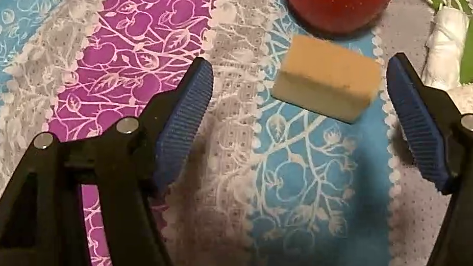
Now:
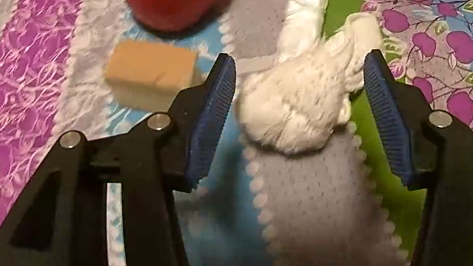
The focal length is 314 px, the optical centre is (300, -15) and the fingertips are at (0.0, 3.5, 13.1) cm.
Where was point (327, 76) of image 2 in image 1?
out of view
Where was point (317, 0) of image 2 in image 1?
[461, 38]
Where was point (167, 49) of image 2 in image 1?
[350, 54]
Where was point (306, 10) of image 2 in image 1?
[453, 45]
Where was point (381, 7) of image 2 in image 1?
out of view
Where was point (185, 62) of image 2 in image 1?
[373, 73]
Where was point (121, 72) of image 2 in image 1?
[305, 69]
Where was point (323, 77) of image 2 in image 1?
out of view
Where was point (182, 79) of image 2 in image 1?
[373, 91]
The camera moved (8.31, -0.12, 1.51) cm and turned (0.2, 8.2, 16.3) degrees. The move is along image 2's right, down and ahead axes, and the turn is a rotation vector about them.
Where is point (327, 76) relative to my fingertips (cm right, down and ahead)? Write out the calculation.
Match in image 1: out of view, so can't triangulate
Estimated depth ≈ 14.2 cm
Right of the camera = (x − centre x) × depth ÷ focal length = (327 − 300) × 14.2 ÷ 314 = 1.2 cm
Down from the camera = (y − centre y) × depth ÷ focal length = (76 − (-15)) × 14.2 ÷ 314 = 4.1 cm
Offset = (right, down, depth) − fingertips = (1.2, 4.1, 14.2) − (0.0, 3.5, 13.1) = (1.2, 0.6, 1.1) cm
If I closed now, would that point be between the fingertips? maybe
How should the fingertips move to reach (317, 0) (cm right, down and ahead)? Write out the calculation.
Match in image 1: (461, 38)
Lens distortion: too large to triangulate
Estimated depth ≈ 20.4 cm
Right of the camera = (x − centre x) × depth ÷ focal length = (317 − 300) × 20.4 ÷ 314 = 1.1 cm
Down from the camera = (y − centre y) × depth ÷ focal length = (0 − (-15)) × 20.4 ÷ 314 = 1.0 cm
Offset = (right, down, depth) − fingertips = (1.1, 1.0, 20.4) − (0.0, 3.5, 13.1) = (1.1, -2.5, 7.3) cm
If I closed now, would that point be between the fingertips? no
